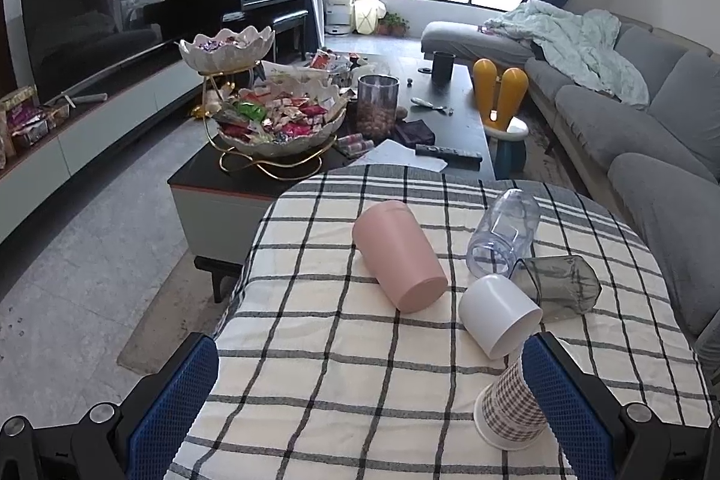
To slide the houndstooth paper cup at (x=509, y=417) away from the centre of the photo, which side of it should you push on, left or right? Left
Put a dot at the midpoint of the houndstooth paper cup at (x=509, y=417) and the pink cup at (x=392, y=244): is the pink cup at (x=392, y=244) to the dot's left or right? Left
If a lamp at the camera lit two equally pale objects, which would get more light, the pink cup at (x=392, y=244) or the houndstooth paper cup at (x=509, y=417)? The houndstooth paper cup
